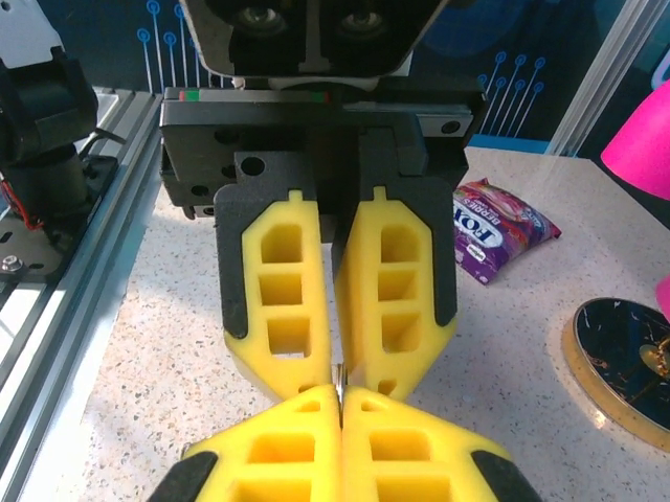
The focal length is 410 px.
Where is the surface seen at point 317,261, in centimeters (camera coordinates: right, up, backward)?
(-0.5, -0.2, -10.6)

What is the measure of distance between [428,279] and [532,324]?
0.344 m

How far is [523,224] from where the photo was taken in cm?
48.4

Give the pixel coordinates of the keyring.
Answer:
[338,374]

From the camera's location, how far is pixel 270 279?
0.104m

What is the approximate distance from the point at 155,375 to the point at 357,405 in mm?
266

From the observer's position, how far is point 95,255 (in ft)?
1.269

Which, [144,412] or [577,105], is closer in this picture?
[144,412]

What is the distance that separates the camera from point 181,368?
0.308m

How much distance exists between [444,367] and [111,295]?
0.973 feet

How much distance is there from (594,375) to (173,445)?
33.5cm

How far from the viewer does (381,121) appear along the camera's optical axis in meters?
0.119

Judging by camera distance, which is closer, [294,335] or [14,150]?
[294,335]

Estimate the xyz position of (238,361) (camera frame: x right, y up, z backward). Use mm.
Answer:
(-25, -26, -102)

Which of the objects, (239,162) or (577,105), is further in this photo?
(577,105)

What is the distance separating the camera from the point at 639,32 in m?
0.641

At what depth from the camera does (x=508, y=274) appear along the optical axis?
1.497 feet

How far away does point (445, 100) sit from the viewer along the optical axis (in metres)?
0.131
